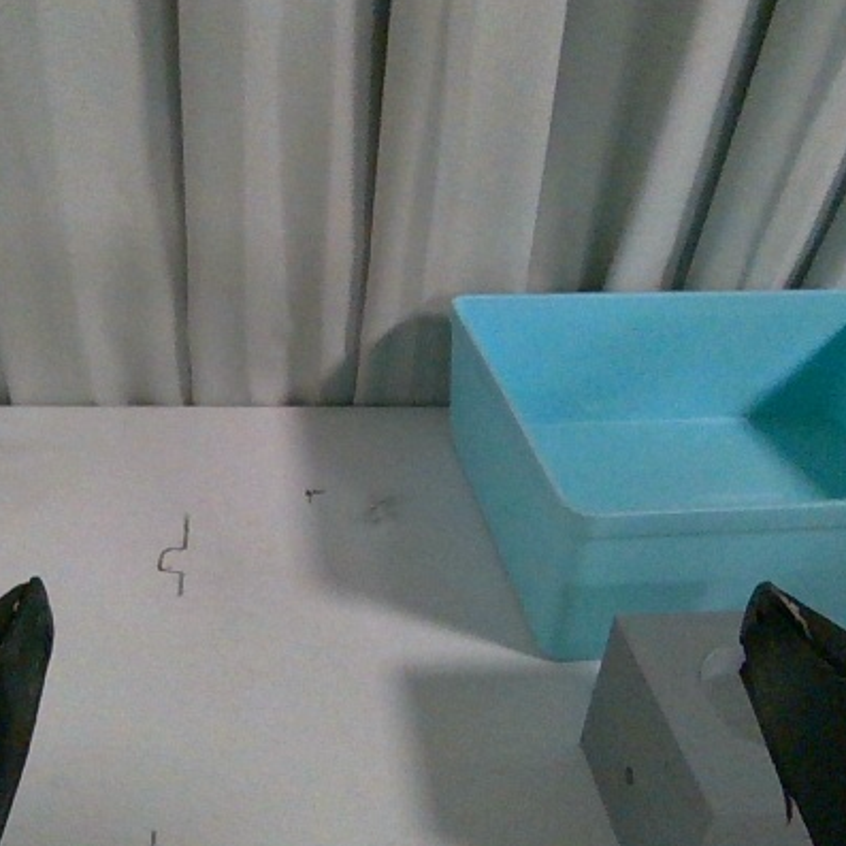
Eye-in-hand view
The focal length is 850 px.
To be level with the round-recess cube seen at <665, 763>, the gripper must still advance 121 mm.
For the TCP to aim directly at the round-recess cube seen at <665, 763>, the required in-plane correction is 122 mm to the right and 191 mm down.
